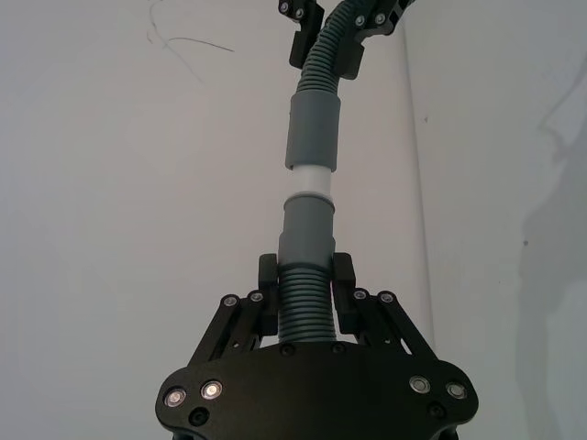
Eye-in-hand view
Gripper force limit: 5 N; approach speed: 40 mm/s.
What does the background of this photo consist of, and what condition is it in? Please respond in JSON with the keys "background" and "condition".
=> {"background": "pale, plain wall-like surface", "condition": "marked with scratches and stains"}
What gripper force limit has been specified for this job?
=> 5 N
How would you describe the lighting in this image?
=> The lighting is dim and soft, leaving the pale background looking muted and the black gripper parts dark.
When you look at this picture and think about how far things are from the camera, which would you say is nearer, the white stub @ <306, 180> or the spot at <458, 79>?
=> white stub @ <306, 180>
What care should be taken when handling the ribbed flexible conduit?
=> It should be gripped gently but securely, without crushing or sharply bending the ribbed section.
